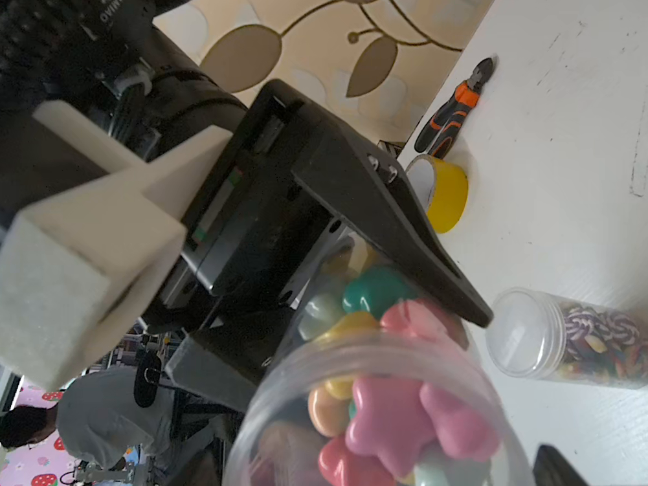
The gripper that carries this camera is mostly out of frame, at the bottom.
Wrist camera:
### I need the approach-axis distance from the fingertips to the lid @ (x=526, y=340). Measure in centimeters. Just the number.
15.2

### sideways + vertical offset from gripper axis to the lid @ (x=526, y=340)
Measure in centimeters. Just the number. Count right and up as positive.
[10.1, -9.1]

